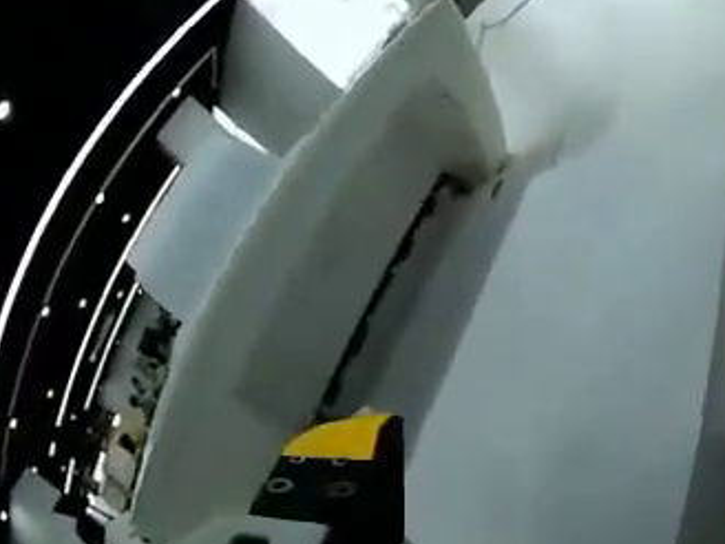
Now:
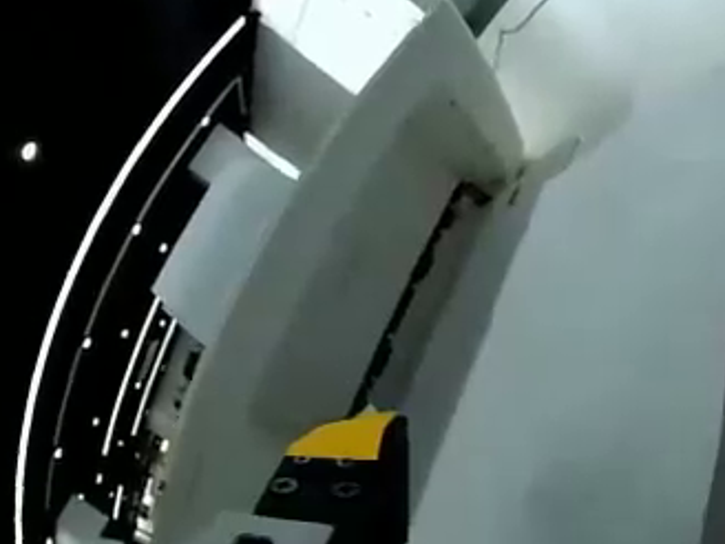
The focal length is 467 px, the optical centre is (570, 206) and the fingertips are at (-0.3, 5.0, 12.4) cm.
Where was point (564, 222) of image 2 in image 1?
[551, 220]
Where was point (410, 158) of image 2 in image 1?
[398, 147]
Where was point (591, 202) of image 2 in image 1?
[578, 203]
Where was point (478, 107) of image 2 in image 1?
[469, 102]
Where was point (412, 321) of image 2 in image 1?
[390, 304]
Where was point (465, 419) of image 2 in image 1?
[453, 396]
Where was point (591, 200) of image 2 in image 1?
[578, 200]
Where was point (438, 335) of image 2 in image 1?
[418, 318]
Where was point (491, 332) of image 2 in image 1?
[475, 319]
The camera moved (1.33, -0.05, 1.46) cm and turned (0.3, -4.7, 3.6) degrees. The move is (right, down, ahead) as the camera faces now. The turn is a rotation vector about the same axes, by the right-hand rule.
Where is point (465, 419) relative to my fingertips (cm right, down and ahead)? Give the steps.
In image 1: (453, 396)
Lens distortion: noticeable, but triangulation still works here
With the camera's turn undone = (453, 396) rotated by (-0.3, 4.7, -3.6) degrees = (505, 402)
Disparity in x = 505 - 465 = 40 px
Pixels from centre = 505 - 570 = -65 px
Depth = (focal length * move right - pixels from centre * move ahead) / disparity = (467 * 1.33 - (-65) * 1.46) / 40 = (621.11 - (-94.9)) / 40 = 716.01 / 40 = 17.9 cm
Right of the camera ≈ -4.5 cm
Down from the camera ≈ 9.0 cm
From the fingertips = (right, down, depth) - fingertips = (-4.5, 9.0, 17.9) - (-0.3, 5.0, 12.4) = (-4.2, 4.0, 5.5) cm
Would the fingertips close on that exact spot? no
